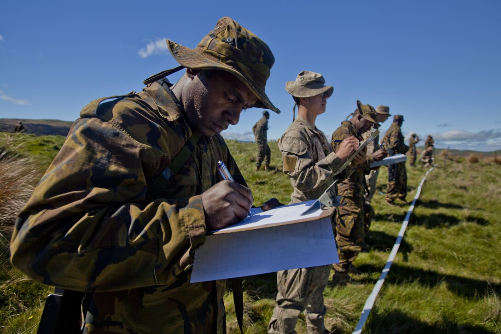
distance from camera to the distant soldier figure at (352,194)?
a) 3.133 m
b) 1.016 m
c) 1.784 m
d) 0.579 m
a)
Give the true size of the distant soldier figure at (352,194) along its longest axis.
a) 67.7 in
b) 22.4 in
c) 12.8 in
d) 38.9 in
a)
